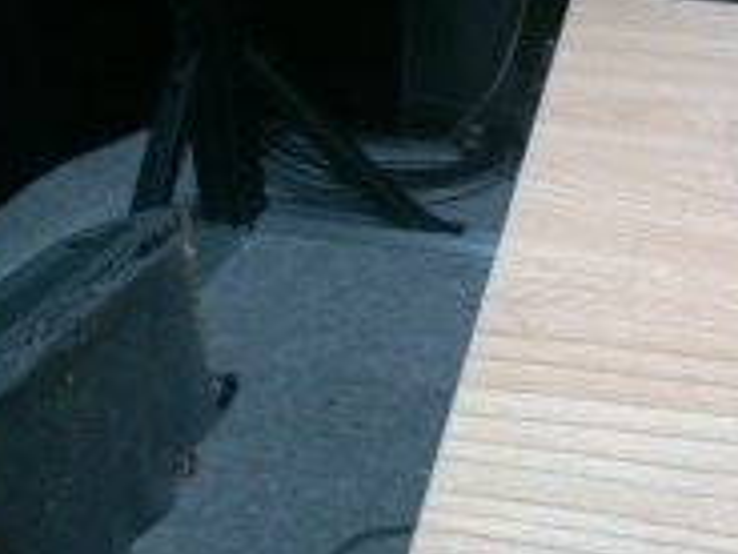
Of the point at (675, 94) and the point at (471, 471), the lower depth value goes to the point at (471, 471).
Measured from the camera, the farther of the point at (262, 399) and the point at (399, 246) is the point at (399, 246).
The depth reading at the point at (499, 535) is 0.167 metres.
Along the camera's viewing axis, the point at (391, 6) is 1.219 metres out.
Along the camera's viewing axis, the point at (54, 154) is 1.259 metres out.
